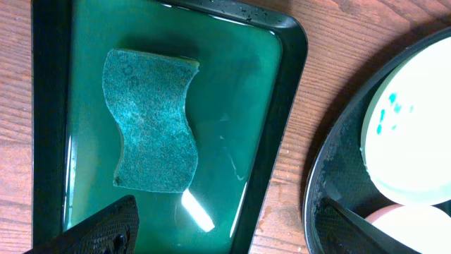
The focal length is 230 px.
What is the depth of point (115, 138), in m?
0.205
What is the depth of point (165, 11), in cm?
18.5
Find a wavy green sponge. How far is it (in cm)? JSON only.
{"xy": [150, 123], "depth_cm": 18.1}
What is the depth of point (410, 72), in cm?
22.3
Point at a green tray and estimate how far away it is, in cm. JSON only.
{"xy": [239, 92], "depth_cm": 21.3}
